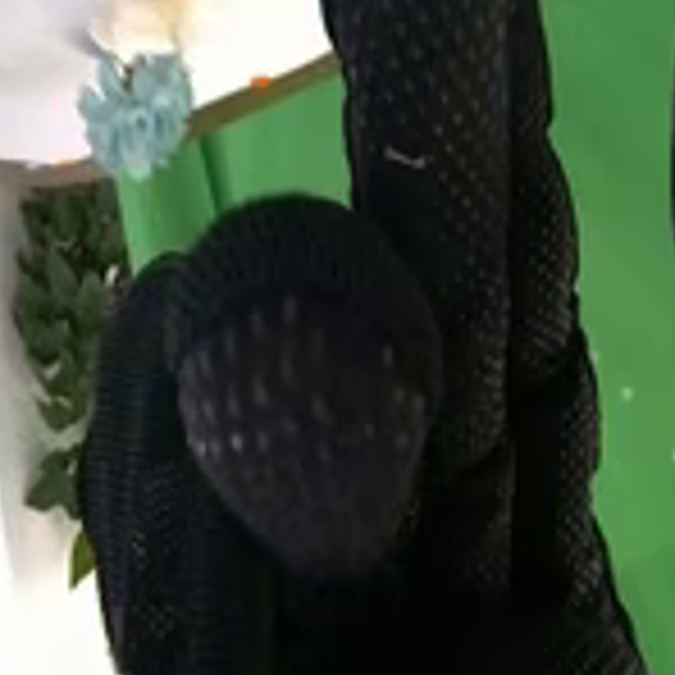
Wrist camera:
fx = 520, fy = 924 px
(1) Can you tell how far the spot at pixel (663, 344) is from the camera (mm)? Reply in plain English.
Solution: The camera is 1074 mm from the spot at pixel (663, 344).
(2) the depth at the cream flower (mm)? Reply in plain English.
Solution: 170 mm, roughly.
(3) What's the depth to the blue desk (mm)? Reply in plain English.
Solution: There isn't a blue desk in this view.
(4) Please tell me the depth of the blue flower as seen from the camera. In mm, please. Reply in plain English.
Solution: Roughly 210 mm from the viewpoint.
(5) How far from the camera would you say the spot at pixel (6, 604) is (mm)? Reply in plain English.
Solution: Somewhere near 2639 mm.
